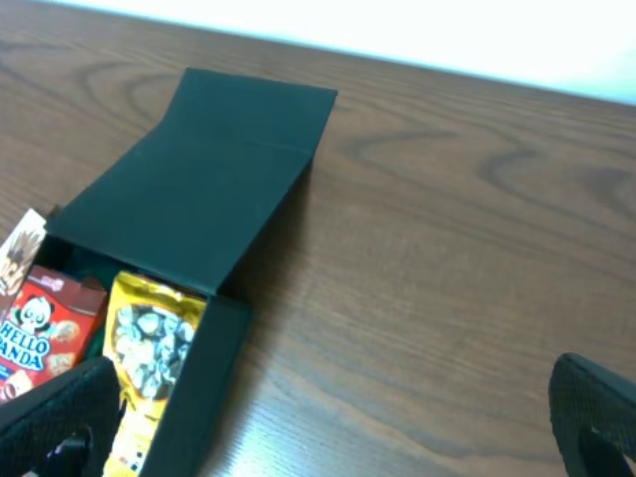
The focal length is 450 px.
**Question:** Pushing the lid rightward: does that bring it nearer the image centre?
**Answer:** yes

**Question:** If objects were handed over in order from the top of the image to the bottom, which of the yellow packet at x=154, y=314 or the lid would be handed over first?
**Answer:** the lid

**Question:** Which of the lid or the yellow packet at x=154, y=314 survives longer if the picture is cropped upward from its bottom?
**Answer:** the lid

**Question:** Which edge of the photo, left or right, is the lid nearer to?
**Answer:** left

